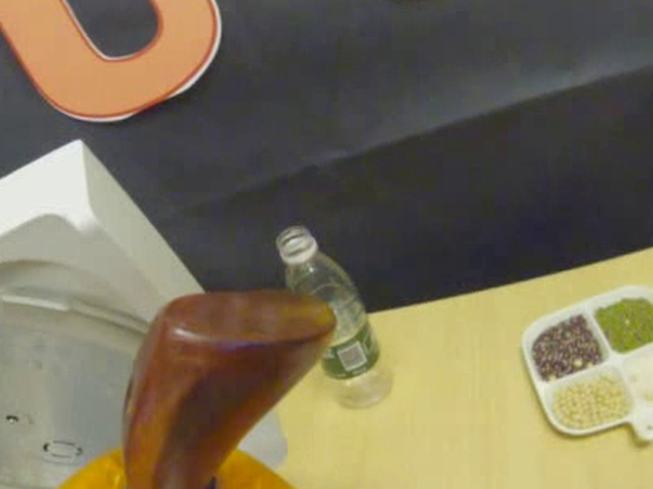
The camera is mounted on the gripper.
(1) How far does pixel 249,260 lie from the point of view of this shot?
Solution: about 0.667 metres
(2) How far does pixel 160,439 lie from the point of view of this shot?
Solution: about 0.088 metres
(3) How far does pixel 488,234 lie from the point of view of this shot?
Solution: about 0.635 metres
(4) How far does pixel 469,133 lie from the point of view of this shot?
Solution: about 0.576 metres
(5) How far does pixel 440,184 lie from the point of view of this shot?
Solution: about 0.610 metres
(6) How far does pixel 534,318 lie from the point of view of this shot?
Solution: about 0.543 metres
(7) How far apart are pixel 440,184 and pixel 249,260 in real space, point to point?
Solution: about 0.266 metres
